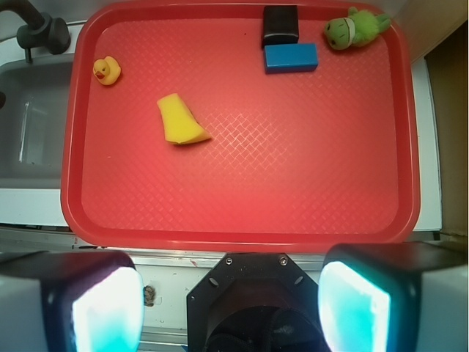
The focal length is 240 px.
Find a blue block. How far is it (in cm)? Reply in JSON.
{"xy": [291, 58], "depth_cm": 27.9}
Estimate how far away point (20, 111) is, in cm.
31.3
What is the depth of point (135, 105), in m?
0.296
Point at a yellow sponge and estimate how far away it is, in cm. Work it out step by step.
Pixel: (182, 119)
Edges: (158, 100), (192, 143)
Size in pixels = sqrt((192 - 158)^2 + (143 - 100)^2) = 55 px
True size: about 6.2 cm
Depth = focal length * true size / size in pixels = 240 * 6.2 / 55 = 27.1 cm
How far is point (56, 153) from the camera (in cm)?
30.5
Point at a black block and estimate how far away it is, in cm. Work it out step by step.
Pixel: (280, 25)
Edges: (263, 26), (297, 26)
Size in pixels = 297 - 263 = 34 px
True size: about 4.0 cm
Depth = focal length * true size / size in pixels = 240 * 4.0 / 34 = 28.2 cm
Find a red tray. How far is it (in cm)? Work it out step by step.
Pixel: (242, 213)
Edges: (67, 126), (415, 126)
Size in pixels = 415 - 67 = 348 px
True size: about 41.4 cm
Depth = focal length * true size / size in pixels = 240 * 41.4 / 348 = 28.6 cm
